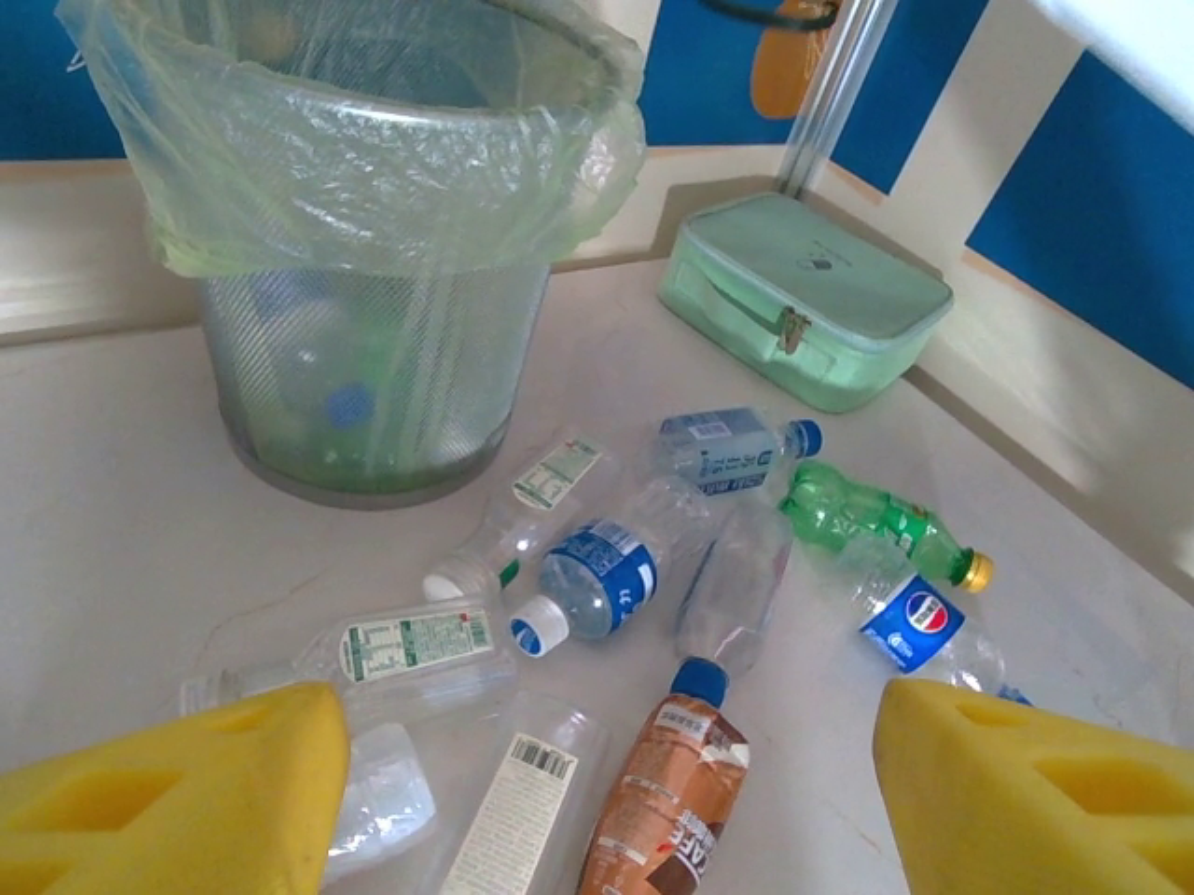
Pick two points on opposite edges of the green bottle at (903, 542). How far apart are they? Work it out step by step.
Actual size ≈ 15.7 cm
Edge pixels: (790, 491), (987, 580)
Size in the image = √((987 - 790)² + (580 - 491)²) = 216 px
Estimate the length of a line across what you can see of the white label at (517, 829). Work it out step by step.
Actual size ≈ 3.3 cm
Edge pixels: (477, 811), (545, 842)
Size in the image = √((545 - 477)² + (842 - 811)²) = 75 px
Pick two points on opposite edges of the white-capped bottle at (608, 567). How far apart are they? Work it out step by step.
Actual size ≈ 6.0 cm
Edge pixels: (576, 532), (643, 605)
Size in the image = √((643 - 576)² + (605 - 532)²) = 99 px
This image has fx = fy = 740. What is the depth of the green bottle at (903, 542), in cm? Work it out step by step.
Distance from the camera = focal length × actual size / size in the image = 740 × 15.7 / 216 = 53.8 cm
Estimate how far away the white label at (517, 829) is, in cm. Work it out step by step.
Distance from the camera = focal length × actual size / size in the image = 740 × 3.3 / 75 = 32.6 cm
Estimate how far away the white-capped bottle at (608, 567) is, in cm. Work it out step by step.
Distance from the camera = focal length × actual size / size in the image = 740 × 6.0 / 99 = 44.8 cm
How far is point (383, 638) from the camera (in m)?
0.373
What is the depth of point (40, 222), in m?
0.527
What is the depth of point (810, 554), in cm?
57.0
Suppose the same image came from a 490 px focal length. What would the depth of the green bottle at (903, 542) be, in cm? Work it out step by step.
Distance from the camera = focal length × actual size / size in the image = 490 × 15.7 / 216 = 35.6 cm
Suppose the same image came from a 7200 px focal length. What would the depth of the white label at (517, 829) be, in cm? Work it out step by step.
Distance from the camera = focal length × actual size / size in the image = 7200 × 3.3 / 75 = 316.8 cm
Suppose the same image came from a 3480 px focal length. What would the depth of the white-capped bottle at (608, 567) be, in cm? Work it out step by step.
Distance from the camera = focal length × actual size / size in the image = 3480 × 6.0 / 99 = 210.9 cm
